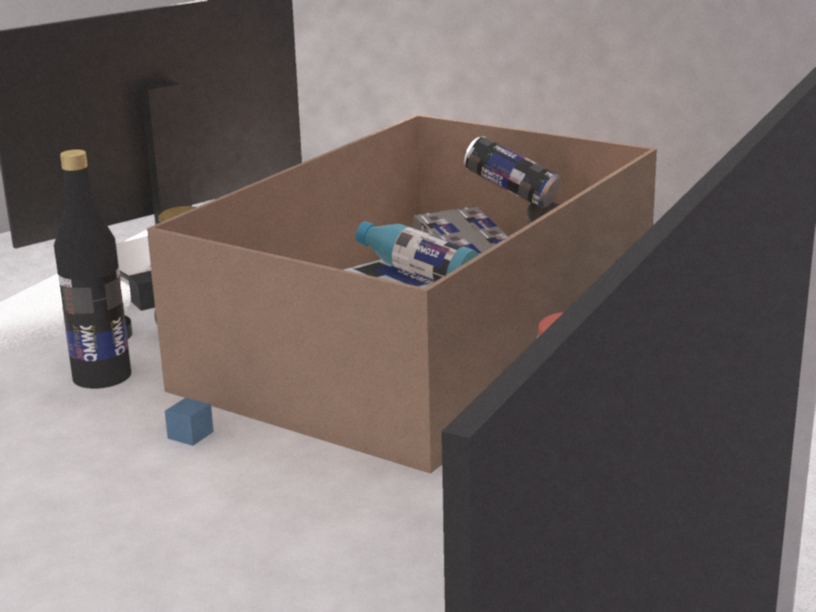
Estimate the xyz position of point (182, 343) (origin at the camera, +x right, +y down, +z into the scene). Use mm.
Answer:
(-278, 46, 1608)

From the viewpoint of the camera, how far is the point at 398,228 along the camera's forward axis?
1680 millimetres

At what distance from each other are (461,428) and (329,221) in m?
1.073

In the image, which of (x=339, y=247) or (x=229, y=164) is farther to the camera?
(x=229, y=164)

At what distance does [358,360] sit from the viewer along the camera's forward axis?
145.4 centimetres

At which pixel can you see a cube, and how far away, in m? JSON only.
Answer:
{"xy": [189, 421], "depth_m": 1.512}

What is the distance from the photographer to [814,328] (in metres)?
2.144

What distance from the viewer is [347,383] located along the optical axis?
58.11 inches

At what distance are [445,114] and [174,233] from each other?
884 millimetres

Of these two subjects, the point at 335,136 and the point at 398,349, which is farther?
the point at 335,136

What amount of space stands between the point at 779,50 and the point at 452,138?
20.56 inches

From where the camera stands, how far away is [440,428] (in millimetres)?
1451

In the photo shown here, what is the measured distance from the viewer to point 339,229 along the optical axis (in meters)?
1.903

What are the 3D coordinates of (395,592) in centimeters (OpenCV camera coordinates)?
(-1.2, 27.4, 125.0)

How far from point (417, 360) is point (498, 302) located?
15.3cm

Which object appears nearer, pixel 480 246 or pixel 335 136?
pixel 480 246

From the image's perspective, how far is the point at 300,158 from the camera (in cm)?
221.4

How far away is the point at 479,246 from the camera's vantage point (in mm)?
1848

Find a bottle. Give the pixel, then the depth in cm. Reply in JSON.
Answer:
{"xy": [413, 249], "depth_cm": 165.6}
